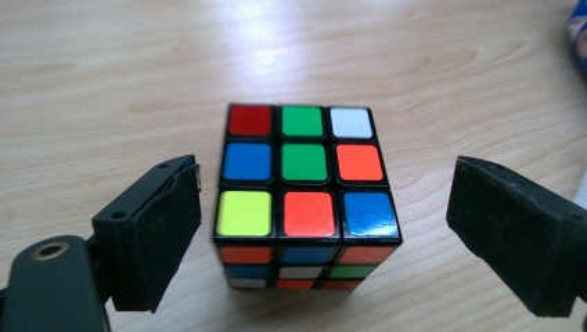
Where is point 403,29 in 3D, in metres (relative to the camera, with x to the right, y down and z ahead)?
(0.094, -0.116, 0.254)

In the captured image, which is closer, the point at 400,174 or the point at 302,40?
the point at 400,174

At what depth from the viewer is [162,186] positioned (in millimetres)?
79

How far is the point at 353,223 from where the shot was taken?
0.09 m

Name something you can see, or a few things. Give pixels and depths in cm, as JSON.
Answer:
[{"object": "scrambled colour cube", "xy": [305, 180], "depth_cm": 9.2}]

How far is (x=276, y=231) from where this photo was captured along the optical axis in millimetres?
84

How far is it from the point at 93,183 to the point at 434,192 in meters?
0.18

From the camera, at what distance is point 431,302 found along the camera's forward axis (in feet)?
0.43

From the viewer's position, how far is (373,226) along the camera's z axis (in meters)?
0.08

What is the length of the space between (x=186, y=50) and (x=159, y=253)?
18.7 centimetres

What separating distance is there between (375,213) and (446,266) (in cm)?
8.4

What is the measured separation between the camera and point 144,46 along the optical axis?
8.66 inches

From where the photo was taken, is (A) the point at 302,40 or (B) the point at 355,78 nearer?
(B) the point at 355,78

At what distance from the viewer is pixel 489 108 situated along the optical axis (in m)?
0.20

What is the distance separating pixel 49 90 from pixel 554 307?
257mm

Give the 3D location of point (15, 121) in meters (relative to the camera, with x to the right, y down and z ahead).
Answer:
(-0.162, -0.026, 0.174)

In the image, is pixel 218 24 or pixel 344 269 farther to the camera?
pixel 218 24

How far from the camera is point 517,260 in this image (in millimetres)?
67
